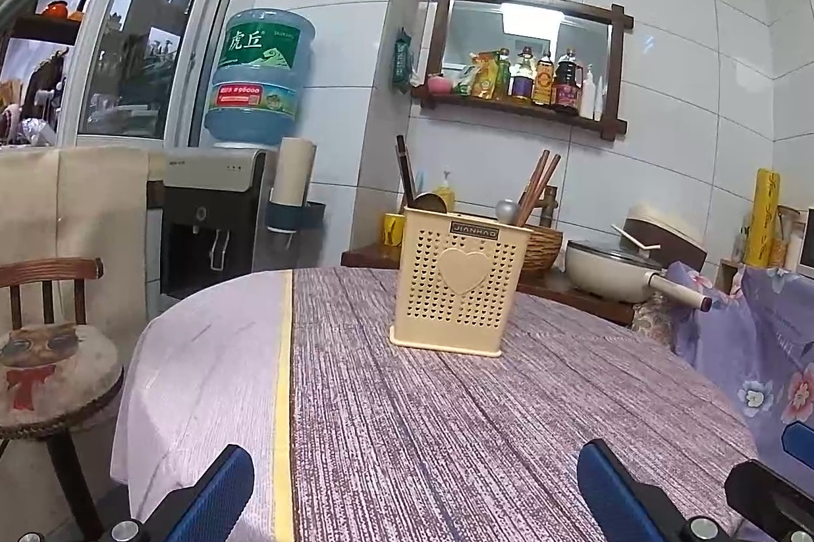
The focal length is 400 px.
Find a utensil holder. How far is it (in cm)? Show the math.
Position in the image: (459, 281)
Opposite edges: (399, 275), (515, 290)
Apparent size = sqrt((515 - 399)**2 + (290 - 275)**2) = 117 px
Real size ~ 13.3 cm
Distance from the camera = focal length * real size / apparent size = 400 * 13.3 / 117 = 45.5 cm
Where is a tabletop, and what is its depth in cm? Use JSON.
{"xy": [448, 448], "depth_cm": 28.1}
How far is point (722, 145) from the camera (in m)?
1.091
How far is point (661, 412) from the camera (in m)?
0.381
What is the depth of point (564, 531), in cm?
20.9
